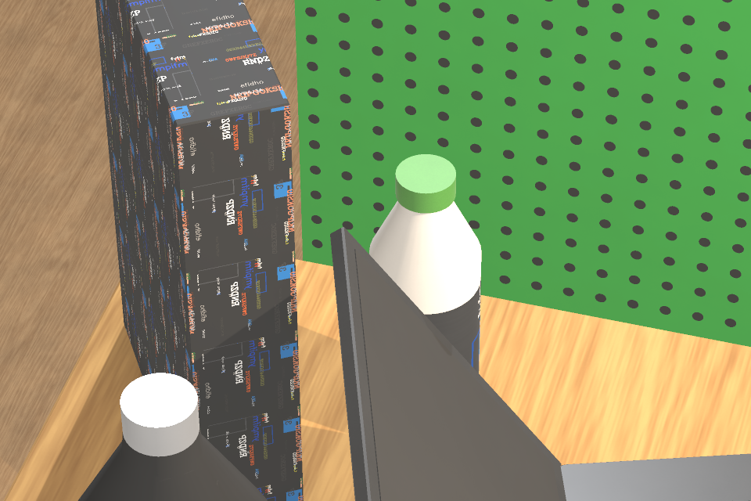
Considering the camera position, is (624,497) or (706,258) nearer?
(624,497)

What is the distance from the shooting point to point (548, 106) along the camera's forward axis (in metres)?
1.944

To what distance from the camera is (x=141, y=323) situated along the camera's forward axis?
1.548m

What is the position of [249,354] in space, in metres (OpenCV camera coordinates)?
(-0.061, 0.050, 1.410)

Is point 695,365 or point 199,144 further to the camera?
point 695,365

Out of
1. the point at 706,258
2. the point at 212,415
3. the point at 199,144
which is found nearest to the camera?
the point at 199,144

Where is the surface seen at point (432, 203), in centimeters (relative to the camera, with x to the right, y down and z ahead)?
(2.8, -2.3, 144.6)

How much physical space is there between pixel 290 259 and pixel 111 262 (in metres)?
1.531

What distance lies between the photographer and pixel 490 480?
1.416m

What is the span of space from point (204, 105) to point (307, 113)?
2.280 ft

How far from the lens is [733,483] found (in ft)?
4.962

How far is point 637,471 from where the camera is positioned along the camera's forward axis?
1519 mm

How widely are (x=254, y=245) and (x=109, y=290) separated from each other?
4.961ft

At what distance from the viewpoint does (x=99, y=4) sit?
4.788 feet

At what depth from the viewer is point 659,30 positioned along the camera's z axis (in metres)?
1.878

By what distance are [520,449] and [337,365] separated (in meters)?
0.156

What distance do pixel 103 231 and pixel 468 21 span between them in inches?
42.18

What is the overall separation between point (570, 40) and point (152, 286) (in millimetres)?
510

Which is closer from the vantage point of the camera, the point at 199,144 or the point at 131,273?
the point at 199,144

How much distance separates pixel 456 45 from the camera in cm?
193.3

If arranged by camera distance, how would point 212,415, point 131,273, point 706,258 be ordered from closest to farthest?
point 212,415
point 131,273
point 706,258

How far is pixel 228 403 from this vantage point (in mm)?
1428

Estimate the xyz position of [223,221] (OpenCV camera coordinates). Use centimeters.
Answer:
(-7.0, -1.3, 135.0)
